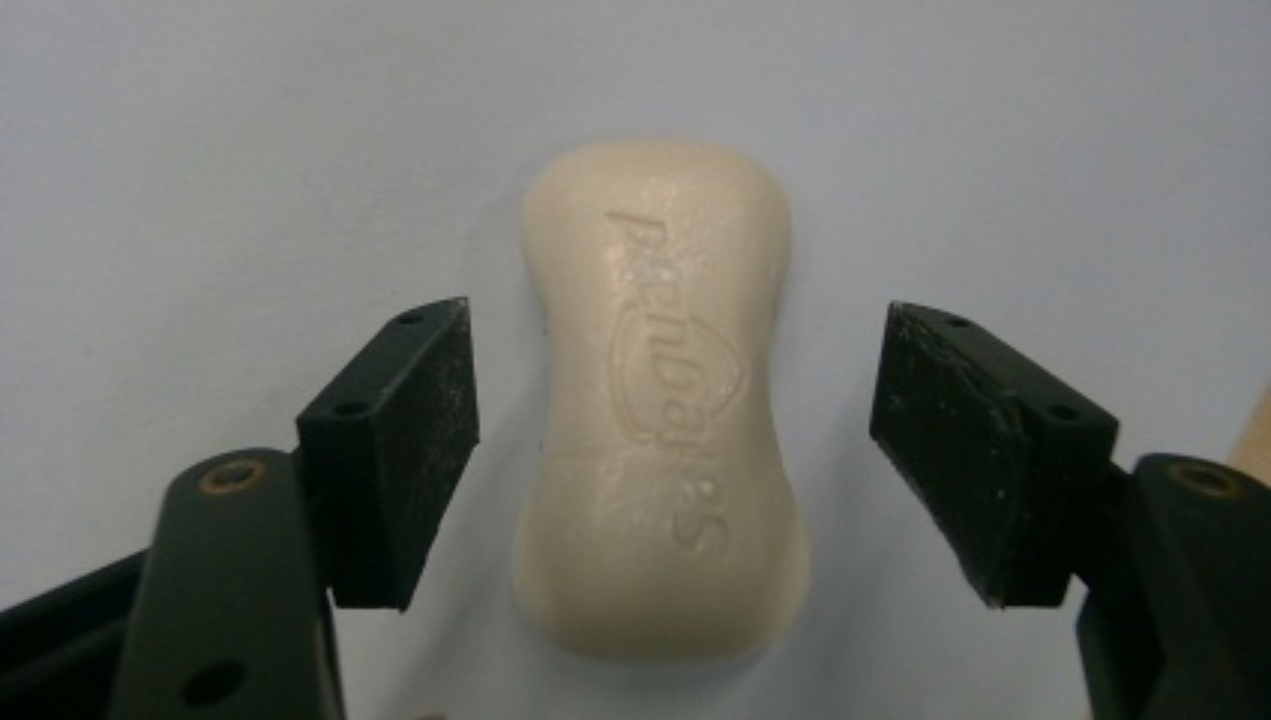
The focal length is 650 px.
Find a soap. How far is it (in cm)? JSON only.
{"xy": [660, 547], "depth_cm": 10.4}
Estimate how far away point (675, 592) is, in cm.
10.4
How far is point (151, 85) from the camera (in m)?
0.145
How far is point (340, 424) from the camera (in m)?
0.072
